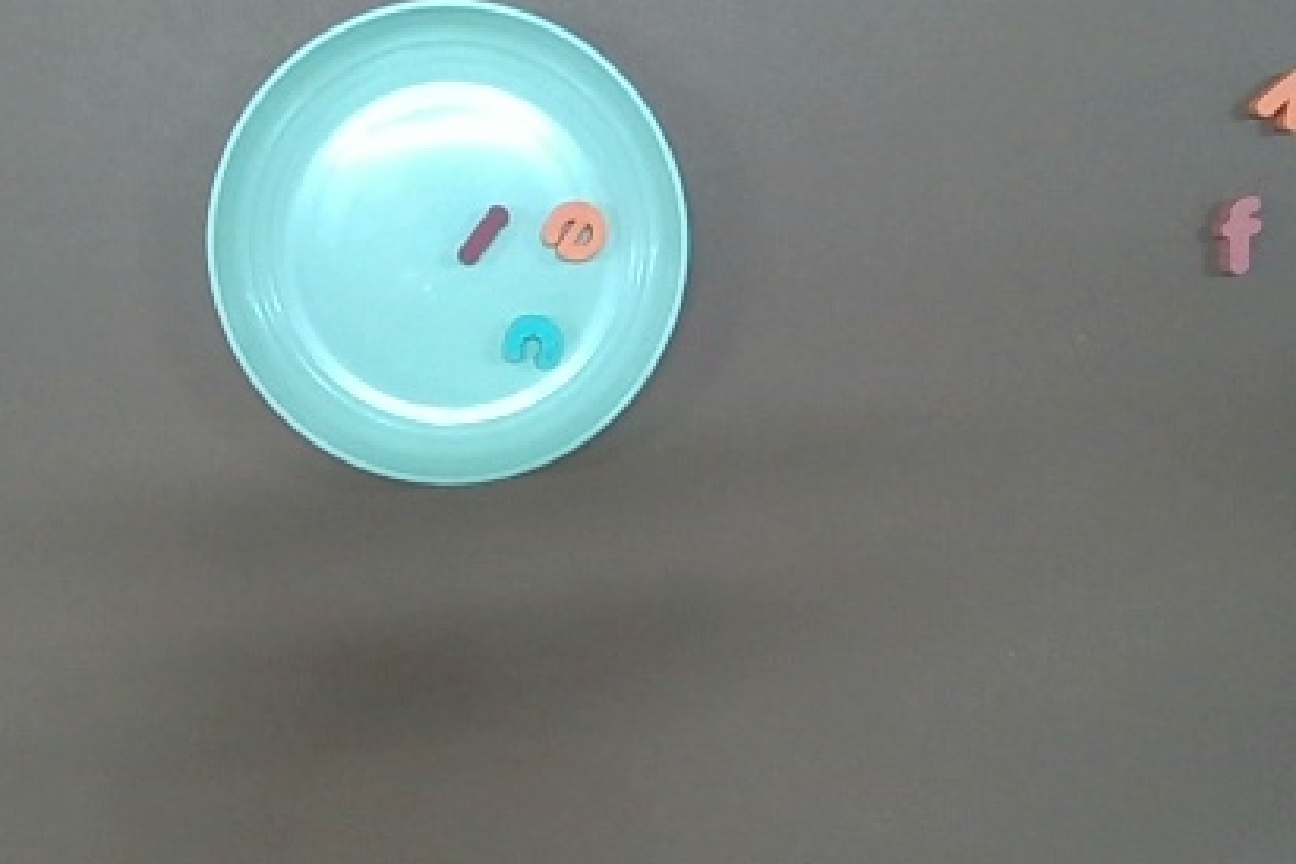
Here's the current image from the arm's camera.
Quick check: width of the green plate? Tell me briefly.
0.199 m wide.
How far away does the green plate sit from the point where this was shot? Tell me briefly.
Its depth is about 0.523 m.
